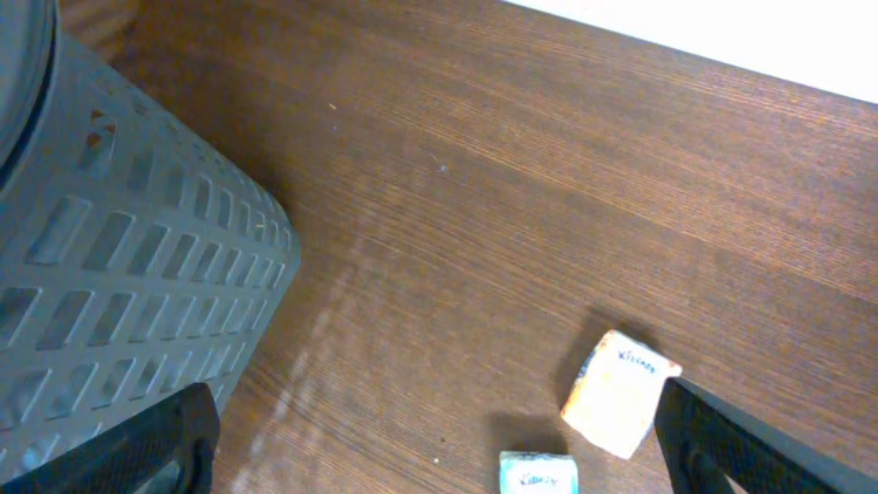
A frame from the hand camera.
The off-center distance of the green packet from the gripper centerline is 7 centimetres right.
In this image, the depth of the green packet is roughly 31 centimetres.
